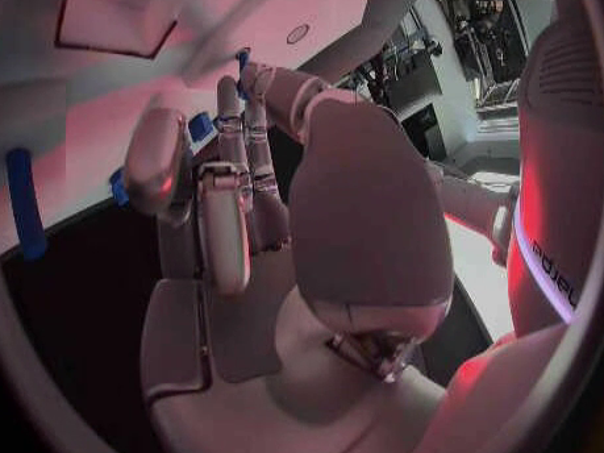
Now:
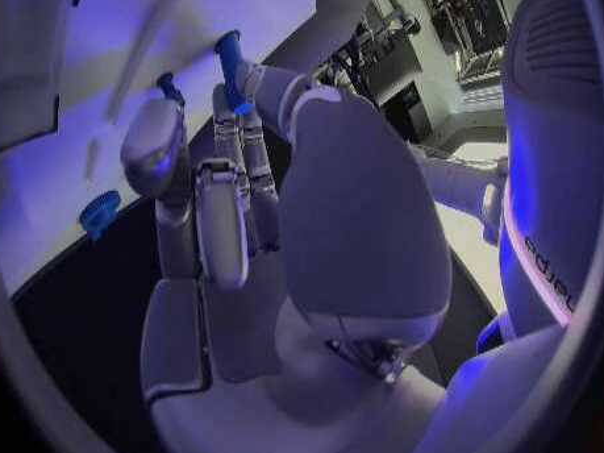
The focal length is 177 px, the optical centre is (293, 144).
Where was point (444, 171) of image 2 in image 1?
[459, 190]
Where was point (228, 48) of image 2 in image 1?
moved
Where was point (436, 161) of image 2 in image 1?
[452, 179]
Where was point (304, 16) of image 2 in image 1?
[350, 26]
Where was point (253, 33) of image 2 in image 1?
[314, 32]
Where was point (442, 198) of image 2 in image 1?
[455, 216]
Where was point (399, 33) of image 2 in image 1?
[421, 53]
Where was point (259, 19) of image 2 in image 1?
[323, 20]
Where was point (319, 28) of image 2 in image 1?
[357, 38]
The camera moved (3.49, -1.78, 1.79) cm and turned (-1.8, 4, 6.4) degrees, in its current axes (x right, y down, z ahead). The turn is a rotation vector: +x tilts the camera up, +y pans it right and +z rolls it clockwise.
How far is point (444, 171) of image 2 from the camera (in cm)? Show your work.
Same point in image 1: (459, 190)
Lens distortion: too large to triangulate
Estimated depth ≈ 33.5 cm
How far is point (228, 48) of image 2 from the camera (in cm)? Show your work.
Same point in image 1: it moved, so can't triangulate
Estimated depth ≈ 10.9 cm
